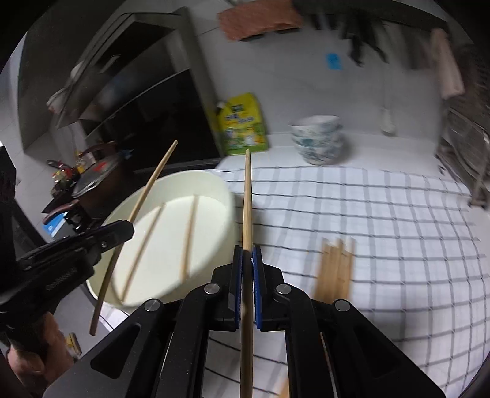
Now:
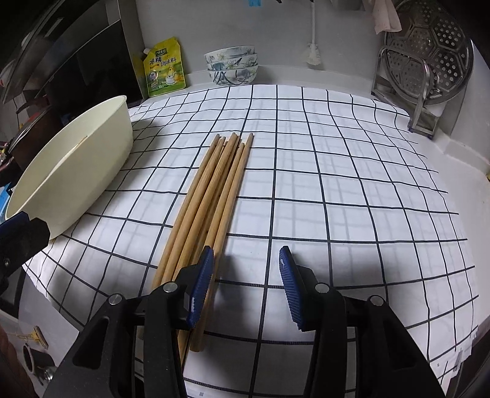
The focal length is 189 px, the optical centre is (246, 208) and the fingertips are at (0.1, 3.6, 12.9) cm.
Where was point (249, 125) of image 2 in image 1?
[346, 224]
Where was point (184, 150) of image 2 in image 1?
[293, 252]
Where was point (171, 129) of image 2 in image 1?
[272, 218]
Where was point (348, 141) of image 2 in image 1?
[422, 238]
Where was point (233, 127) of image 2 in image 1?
[333, 225]
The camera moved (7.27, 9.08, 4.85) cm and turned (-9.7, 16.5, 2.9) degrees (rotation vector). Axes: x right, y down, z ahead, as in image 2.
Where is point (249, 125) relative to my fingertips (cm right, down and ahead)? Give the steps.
Match in image 1: (346, 224)
Lens distortion: too large to triangulate
Depth by eye ~ 25.3 cm
Right of the camera ~ 0.4 cm
Down from the camera ~ -11.9 cm
Offset = (right, down, depth) - fingertips = (0.4, -11.9, 25.3) - (0.1, 3.6, 12.9) = (0.3, -15.5, 12.4) cm
Would closing now pinch that exact spot? no
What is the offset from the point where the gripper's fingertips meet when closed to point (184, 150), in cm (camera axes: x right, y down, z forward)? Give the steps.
Match in image 1: (293, 252)
Lens distortion: too large to triangulate
Depth by eye ~ 22.8 cm
Right of the camera ~ -8.0 cm
Down from the camera ~ -7.6 cm
Offset = (right, down, depth) - fingertips = (-8.0, -7.6, 22.8) - (0.1, 3.6, 12.9) = (-8.1, -11.2, 9.9) cm
Would closing now pinch that exact spot? no
